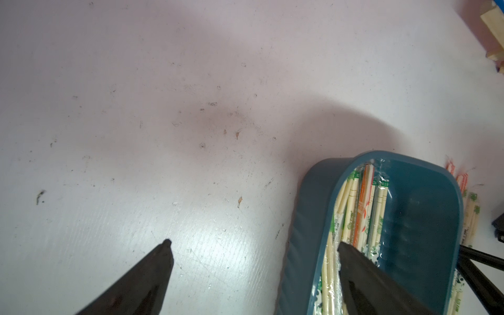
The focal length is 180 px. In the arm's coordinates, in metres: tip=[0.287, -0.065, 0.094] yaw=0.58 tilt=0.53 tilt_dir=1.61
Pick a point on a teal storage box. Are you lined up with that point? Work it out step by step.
Teal storage box: pixel (424, 211)
Spot straight below the gripper: (228, 208)
Error right in the image ≈ 0.229 m
Error up in the image ≈ -0.015 m
Image right, in the arm's axes = (cos(yaw), sin(yaw)) = (cos(0.58), sin(0.58)) = (0.836, 0.548)
Image up, in the arm's axes = (-sin(yaw), cos(yaw)) = (-0.548, 0.836)
Move = error right × image right + error up × image up = 0.229 × (0.836, 0.548) + (-0.015) × (-0.548, 0.836) = (0.200, 0.113) m
Target = tip + move = (0.287, -0.065) + (0.200, 0.113) = (0.487, 0.048) m
Length of the move = √(0.200² + 0.113²) = 0.230 m
Lined up (within 0.02 m)? 0.230 ≥ 0.02, so no
